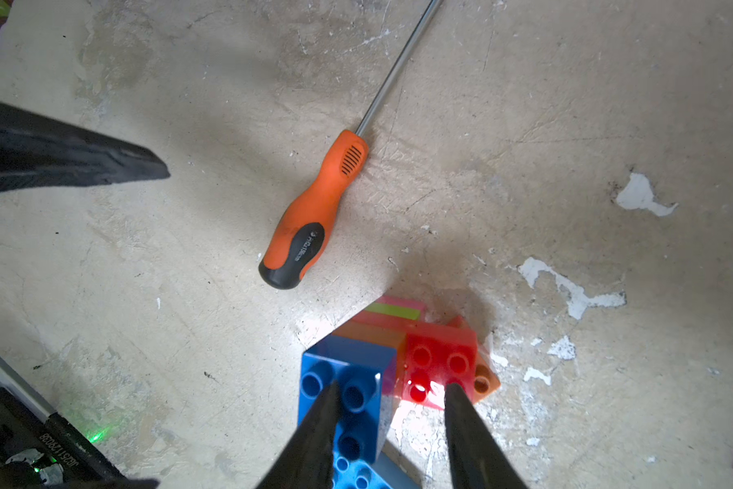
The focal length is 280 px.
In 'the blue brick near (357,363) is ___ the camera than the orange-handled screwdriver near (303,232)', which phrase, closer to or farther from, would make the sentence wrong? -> Farther from.
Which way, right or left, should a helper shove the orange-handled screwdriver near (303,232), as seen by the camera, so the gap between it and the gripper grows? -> Left.
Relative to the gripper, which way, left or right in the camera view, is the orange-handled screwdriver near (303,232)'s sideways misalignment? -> Left.
